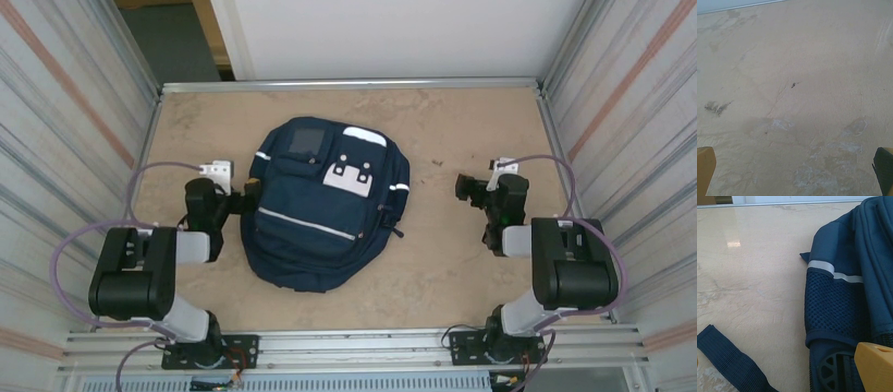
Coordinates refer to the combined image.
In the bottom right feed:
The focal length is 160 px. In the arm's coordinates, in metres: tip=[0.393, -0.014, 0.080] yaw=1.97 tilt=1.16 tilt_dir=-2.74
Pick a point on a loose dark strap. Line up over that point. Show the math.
Loose dark strap: at (730, 359)
Going straight down, the gripper lands at: (774, 377)
Gap right in the image ≈ -0.042 m
Gap up in the image ≈ 0.014 m
Image right, in the arm's axes = (cos(yaw), sin(yaw)) = (cos(1.97), sin(1.97)) = (-0.389, 0.921)
Image up, in the arm's axes = (-sin(yaw), cos(yaw)) = (-0.921, -0.389)
Move = gap right × image right + gap up × image up = -0.042 × (-0.389, 0.921) + 0.014 × (-0.921, -0.389) = (0.003, -0.044) m
Goal = tip + move = (0.393, -0.014) + (0.003, -0.044) = (0.396, -0.058) m
Distance to move = √(0.003² + (-0.044)²) = 0.044 m
Lined up already (within 0.02 m)? 0.044 ≥ 0.02, so no
